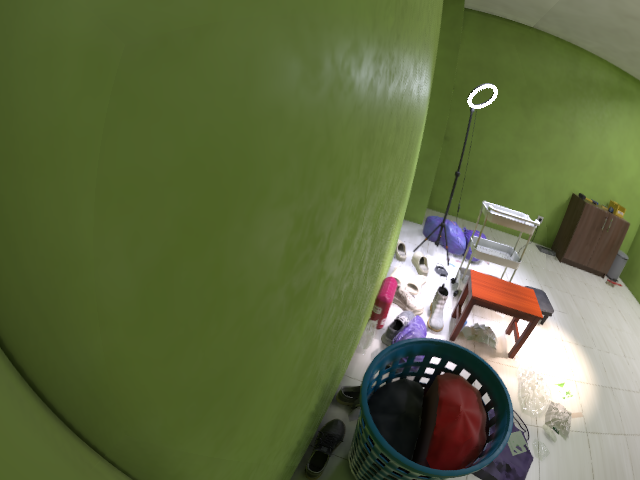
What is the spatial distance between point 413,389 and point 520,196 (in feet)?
10.32

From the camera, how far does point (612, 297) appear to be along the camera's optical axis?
6.626 feet

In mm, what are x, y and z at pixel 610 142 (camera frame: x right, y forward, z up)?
(3543, 2085, 1189)

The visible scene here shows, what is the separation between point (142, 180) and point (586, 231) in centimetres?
384.9

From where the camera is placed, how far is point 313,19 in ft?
0.48

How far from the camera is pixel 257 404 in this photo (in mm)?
258

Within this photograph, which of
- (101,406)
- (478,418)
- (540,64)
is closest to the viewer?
(101,406)

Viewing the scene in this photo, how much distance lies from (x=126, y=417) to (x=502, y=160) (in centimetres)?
370.3

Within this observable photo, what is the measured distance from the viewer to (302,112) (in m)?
0.18

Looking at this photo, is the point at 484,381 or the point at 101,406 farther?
the point at 484,381

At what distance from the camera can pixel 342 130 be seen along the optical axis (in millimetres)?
262

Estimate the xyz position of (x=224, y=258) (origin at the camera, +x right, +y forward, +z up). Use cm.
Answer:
(-5.1, 14.7, -1.0)

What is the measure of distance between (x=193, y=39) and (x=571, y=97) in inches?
155.65

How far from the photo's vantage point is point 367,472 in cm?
68.5

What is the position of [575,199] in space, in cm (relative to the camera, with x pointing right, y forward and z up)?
(306.4, 248.0, 48.6)

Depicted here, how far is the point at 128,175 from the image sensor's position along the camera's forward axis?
7.9cm

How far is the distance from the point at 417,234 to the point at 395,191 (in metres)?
1.98

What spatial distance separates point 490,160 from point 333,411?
3.17 metres

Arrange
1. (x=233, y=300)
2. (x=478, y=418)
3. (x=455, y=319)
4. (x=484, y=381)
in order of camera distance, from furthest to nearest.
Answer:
(x=455, y=319)
(x=484, y=381)
(x=478, y=418)
(x=233, y=300)

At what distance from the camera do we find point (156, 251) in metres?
0.10

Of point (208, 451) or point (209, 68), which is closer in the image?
point (209, 68)

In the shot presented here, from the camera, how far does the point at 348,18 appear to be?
0.19 meters

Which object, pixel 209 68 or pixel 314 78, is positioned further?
pixel 314 78
